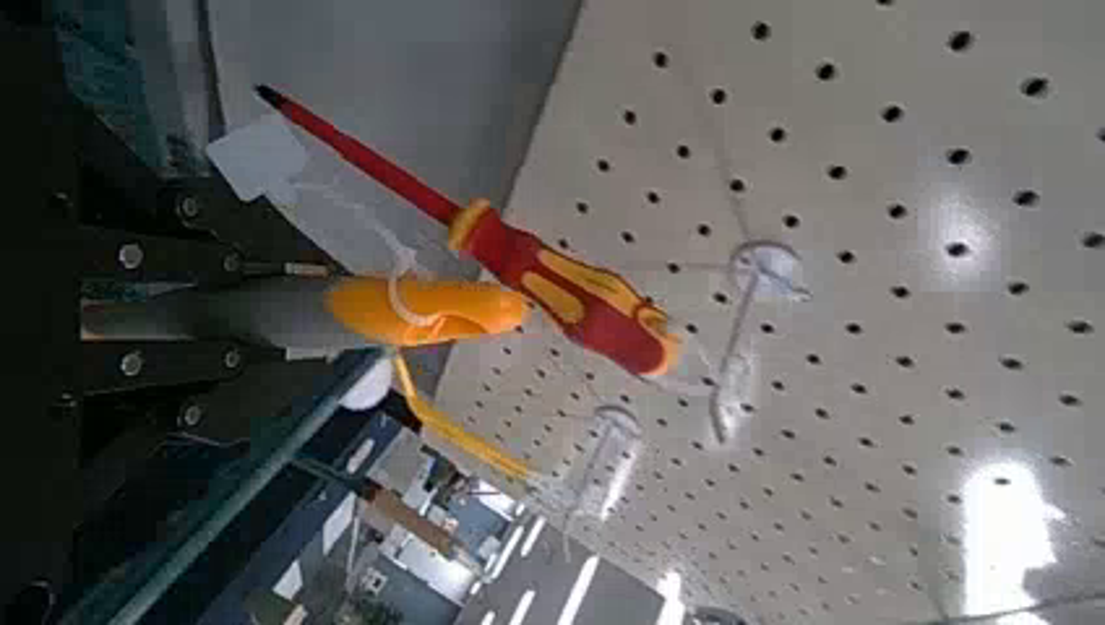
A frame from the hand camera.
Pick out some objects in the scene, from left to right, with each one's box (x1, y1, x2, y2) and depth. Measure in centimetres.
red and yellow screwdriver: [255, 86, 680, 378], 20.9 cm
white pegboard: [438, 0, 1105, 622], 29.2 cm
white plastic hook: [711, 240, 811, 443], 27.0 cm

